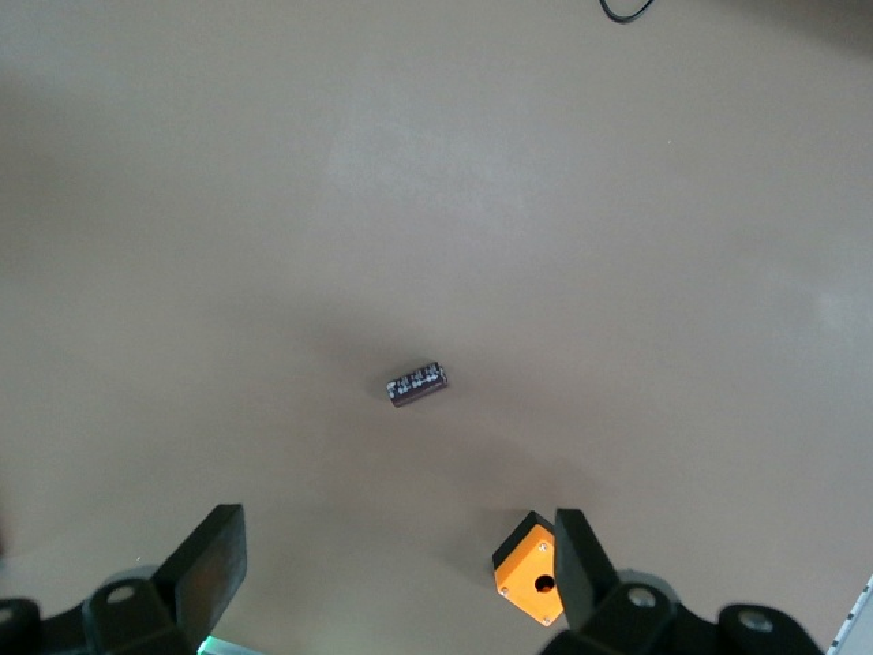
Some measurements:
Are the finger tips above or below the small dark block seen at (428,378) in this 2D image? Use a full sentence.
The finger tips appear below the small dark block seen at (428,378) in the 2D image.
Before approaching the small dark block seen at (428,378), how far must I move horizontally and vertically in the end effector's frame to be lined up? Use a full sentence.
Aligning the claw with the small dark block seen at (428,378) in the gripper's own frame takes 0.3 cm to the right and 3.9 cm down.
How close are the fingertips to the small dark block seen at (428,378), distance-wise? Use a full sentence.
From the end effector fingertips to the small dark block seen at (428,378) it is 40.0 cm.
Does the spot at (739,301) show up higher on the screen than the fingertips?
Yes.
